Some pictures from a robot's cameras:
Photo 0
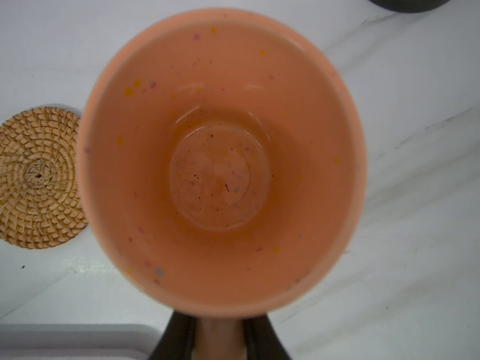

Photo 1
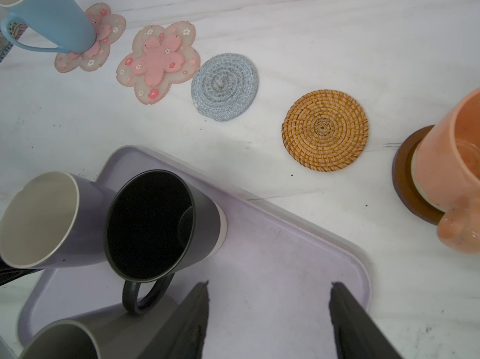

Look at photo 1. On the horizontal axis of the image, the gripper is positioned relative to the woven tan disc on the left.
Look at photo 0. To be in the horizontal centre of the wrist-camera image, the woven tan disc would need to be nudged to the right.
